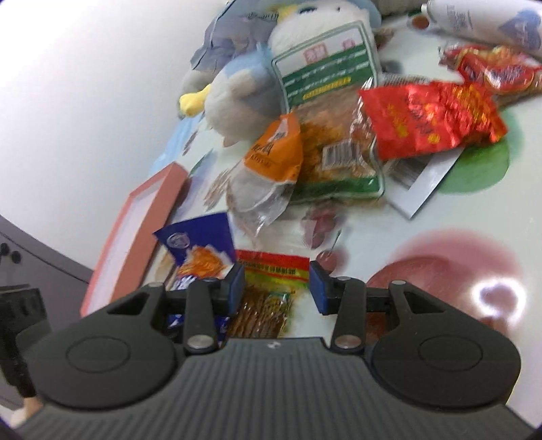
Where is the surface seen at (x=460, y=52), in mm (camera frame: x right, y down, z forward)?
(166, -141, 145)

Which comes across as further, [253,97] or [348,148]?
[253,97]

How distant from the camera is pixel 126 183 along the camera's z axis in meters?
1.005

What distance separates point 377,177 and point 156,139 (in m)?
1.200

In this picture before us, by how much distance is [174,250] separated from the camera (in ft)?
0.763

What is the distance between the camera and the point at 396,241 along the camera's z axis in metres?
0.143

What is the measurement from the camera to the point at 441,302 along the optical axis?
2.69 inches

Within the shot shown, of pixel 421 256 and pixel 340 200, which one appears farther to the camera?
pixel 340 200

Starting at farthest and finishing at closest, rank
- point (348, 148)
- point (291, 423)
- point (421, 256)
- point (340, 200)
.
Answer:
point (340, 200), point (348, 148), point (421, 256), point (291, 423)

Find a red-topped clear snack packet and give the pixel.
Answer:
(271,291)

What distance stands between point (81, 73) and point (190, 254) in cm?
121.3

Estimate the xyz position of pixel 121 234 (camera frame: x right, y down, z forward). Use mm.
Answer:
(-385, 62, 543)

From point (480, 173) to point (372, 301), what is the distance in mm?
115

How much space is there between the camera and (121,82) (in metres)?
0.942

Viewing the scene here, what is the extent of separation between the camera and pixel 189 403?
1.41 inches

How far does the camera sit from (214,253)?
19.4 cm

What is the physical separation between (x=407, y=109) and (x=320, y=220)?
0.342 ft

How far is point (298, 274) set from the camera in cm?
16.2
